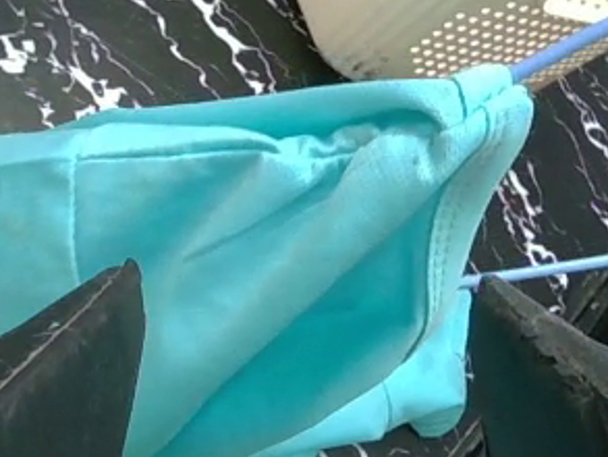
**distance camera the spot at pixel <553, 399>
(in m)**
Approximately 0.096 m

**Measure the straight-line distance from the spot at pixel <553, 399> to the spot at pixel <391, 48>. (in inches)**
Approximately 16.4 in

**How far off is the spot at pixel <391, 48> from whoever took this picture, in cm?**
Approximately 49.2 cm

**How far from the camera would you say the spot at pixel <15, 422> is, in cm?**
Approximately 8.9 cm

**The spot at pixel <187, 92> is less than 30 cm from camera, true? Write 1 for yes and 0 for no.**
0

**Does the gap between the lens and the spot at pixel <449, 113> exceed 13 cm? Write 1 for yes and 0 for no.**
1

